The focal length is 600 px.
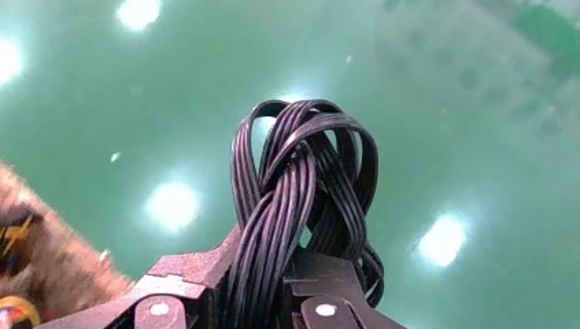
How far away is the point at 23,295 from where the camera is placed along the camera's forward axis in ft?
0.97

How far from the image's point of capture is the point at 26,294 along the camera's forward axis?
0.30 meters

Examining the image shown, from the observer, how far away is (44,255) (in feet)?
1.00

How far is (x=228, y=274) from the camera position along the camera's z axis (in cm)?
13.3
